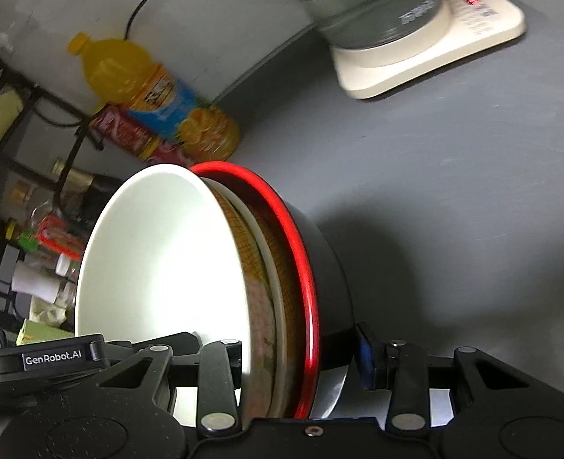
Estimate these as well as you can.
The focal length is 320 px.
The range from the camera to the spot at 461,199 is 20.6 cm.
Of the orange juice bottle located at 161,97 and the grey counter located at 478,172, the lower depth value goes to the grey counter.
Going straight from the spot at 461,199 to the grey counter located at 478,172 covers 2.6 cm.
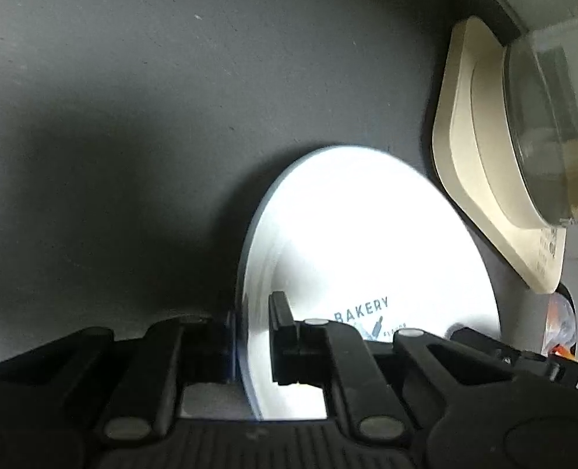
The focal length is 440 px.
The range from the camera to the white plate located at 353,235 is 20.3 cm.
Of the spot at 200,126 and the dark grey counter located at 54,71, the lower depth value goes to the dark grey counter located at 54,71.
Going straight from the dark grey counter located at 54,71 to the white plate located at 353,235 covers 15.0 cm.
